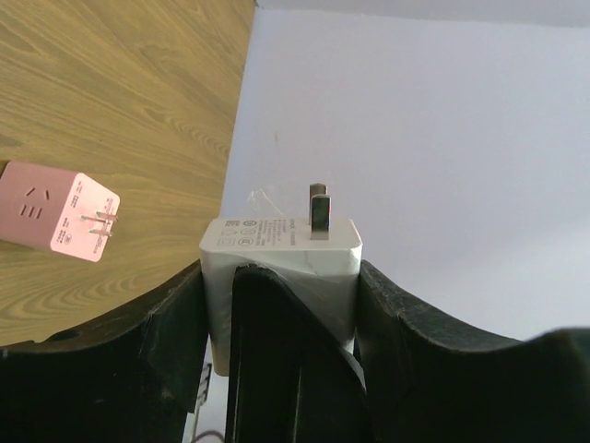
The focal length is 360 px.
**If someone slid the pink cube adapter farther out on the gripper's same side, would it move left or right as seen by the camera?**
left

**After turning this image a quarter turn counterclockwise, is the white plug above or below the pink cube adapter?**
above

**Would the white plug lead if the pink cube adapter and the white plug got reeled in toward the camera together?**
yes

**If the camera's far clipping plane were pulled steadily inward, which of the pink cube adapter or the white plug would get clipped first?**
the pink cube adapter

